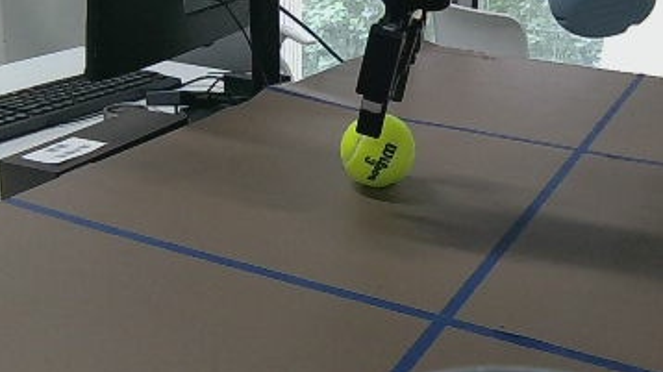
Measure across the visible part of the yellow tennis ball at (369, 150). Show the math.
Actual size ≈ 6.5 cm
Opposite edges: (341, 150), (413, 150)
Apparent size = 413 − 341 = 72 px
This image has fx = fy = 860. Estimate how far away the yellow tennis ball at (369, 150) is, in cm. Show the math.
Distance = focal length × actual size ÷ apparent size = 860 × 6.5 ÷ 72 = 77.6 cm
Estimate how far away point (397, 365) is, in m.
0.52
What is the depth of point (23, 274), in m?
0.60
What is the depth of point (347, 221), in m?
0.71
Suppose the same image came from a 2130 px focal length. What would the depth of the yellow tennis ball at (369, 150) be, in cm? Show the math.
Distance = focal length × actual size ÷ apparent size = 2130 × 6.5 ÷ 72 = 192.3 cm
